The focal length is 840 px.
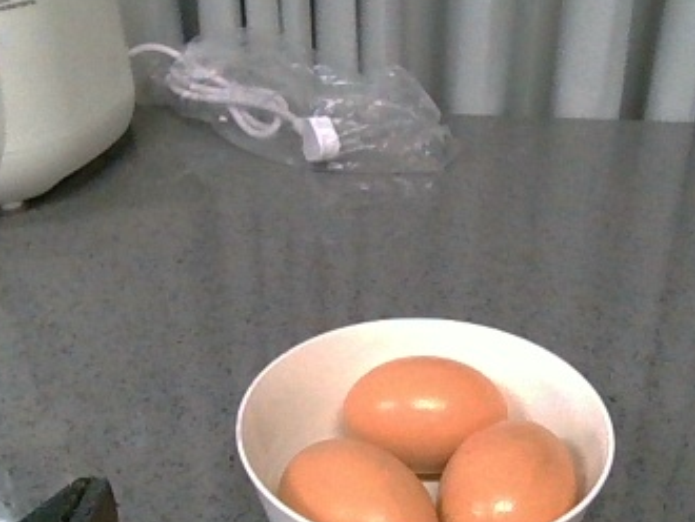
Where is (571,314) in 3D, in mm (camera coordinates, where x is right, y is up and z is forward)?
(112, -27, 413)

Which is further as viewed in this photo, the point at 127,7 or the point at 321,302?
the point at 127,7

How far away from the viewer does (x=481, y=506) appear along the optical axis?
0.238m

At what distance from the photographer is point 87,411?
34.5 cm

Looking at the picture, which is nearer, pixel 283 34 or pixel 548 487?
pixel 548 487

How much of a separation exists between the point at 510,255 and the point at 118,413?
9.41 inches

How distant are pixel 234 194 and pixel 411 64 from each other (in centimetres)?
23.0

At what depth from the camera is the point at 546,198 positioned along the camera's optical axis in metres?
0.555

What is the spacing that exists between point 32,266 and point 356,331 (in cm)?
23.9

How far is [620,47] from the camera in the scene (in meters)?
0.688

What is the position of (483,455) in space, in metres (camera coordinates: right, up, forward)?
(0.041, -0.059, 0.251)

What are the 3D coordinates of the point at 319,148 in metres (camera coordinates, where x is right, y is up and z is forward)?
(-0.019, 0.077, 0.589)

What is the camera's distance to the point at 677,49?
689 millimetres

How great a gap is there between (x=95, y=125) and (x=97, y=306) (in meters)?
0.169

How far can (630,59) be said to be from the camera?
27.90 inches

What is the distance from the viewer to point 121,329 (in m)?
0.404

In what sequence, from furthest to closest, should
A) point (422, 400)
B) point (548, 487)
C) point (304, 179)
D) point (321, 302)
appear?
point (304, 179) → point (321, 302) → point (422, 400) → point (548, 487)

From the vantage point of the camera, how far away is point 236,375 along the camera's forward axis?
1.202 feet

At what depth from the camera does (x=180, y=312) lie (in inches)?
16.46

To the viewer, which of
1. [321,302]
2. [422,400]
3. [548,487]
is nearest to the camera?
[548,487]

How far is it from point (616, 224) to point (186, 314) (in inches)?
10.66

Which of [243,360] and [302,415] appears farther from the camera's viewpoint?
[243,360]

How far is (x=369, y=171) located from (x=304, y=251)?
0.135 meters
